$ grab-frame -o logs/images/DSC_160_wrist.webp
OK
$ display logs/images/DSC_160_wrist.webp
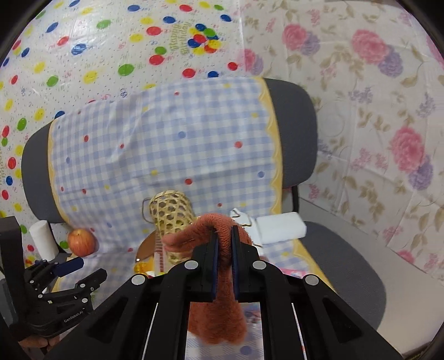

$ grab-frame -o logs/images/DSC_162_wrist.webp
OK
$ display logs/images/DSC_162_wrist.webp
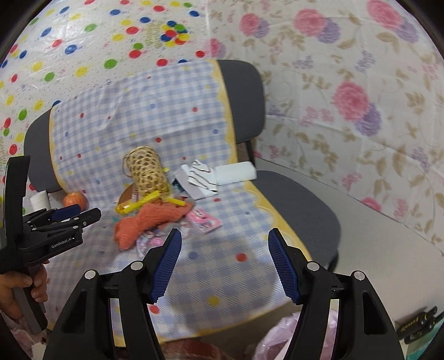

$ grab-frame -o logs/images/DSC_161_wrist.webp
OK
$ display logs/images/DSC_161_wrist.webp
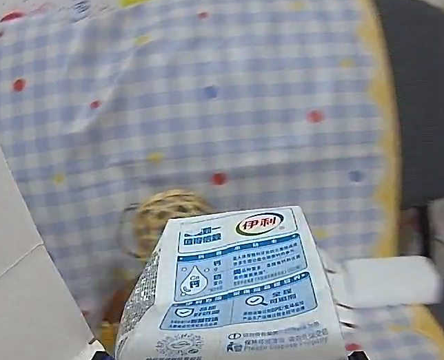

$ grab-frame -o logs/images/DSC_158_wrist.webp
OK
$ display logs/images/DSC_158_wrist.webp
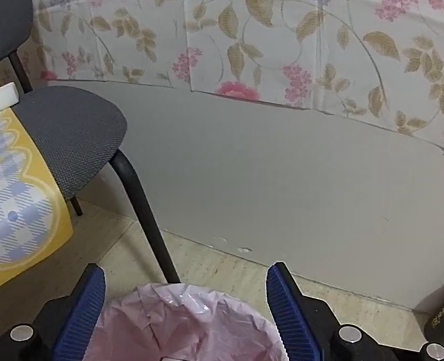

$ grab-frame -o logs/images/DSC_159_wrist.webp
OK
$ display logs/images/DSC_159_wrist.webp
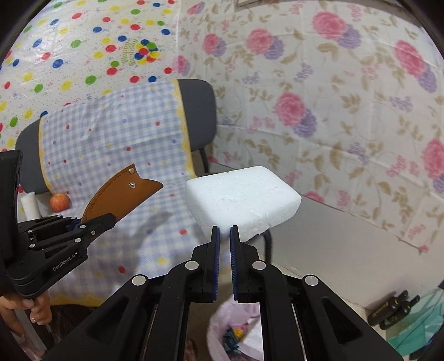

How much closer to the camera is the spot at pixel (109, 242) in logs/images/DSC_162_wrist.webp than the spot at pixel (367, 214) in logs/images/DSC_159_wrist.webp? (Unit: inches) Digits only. 4.9
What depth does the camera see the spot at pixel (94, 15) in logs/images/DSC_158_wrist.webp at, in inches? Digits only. 20.9
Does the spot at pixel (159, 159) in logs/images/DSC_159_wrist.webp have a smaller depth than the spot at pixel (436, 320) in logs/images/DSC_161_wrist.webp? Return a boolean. False
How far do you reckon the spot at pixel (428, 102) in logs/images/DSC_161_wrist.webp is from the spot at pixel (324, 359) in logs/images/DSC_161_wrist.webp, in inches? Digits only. 17.6
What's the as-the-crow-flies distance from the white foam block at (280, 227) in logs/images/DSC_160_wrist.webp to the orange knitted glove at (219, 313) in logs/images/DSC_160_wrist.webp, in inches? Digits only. 11.6
